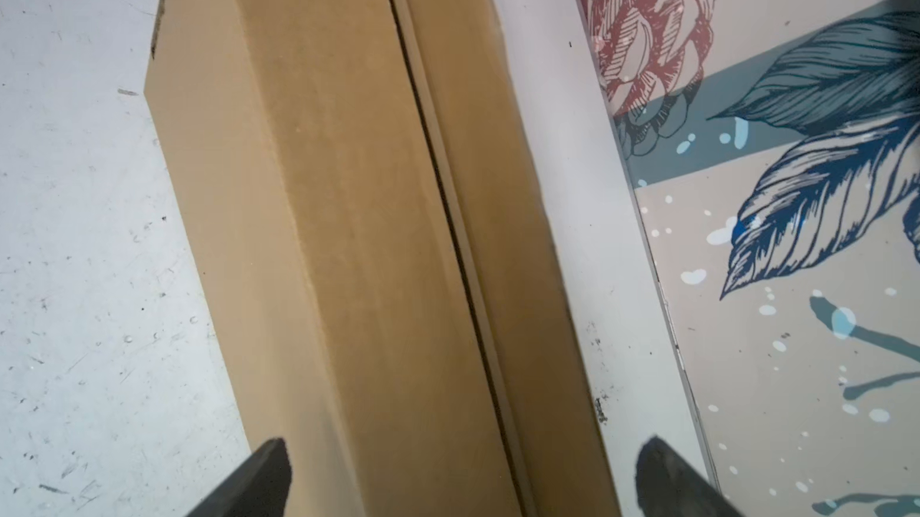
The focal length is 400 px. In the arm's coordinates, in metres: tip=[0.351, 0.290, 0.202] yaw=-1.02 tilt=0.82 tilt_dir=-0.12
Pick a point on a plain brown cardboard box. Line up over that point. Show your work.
Plain brown cardboard box: at (281, 158)
Where the gripper would land: (415, 430)
Error right in the image ~ -0.038 m
Error up in the image ~ 0.069 m
Image right, in the arm's axes = (cos(yaw), sin(yaw)) = (cos(-1.02), sin(-1.02)) = (0.523, -0.852)
Image up, in the arm's axes = (-sin(yaw), cos(yaw)) = (0.852, 0.523)
Move = error right * image right + error up * image up = -0.038 * (0.523, -0.852) + 0.069 * (0.852, 0.523) = (0.039, 0.068) m
Goal = tip + move = (0.351, 0.290) + (0.039, 0.068) = (0.390, 0.358) m
Length of the move = sqrt(0.039**2 + 0.068**2) = 0.078 m
Lined up already (within 0.02 m)? 0.078 >= 0.02, so no
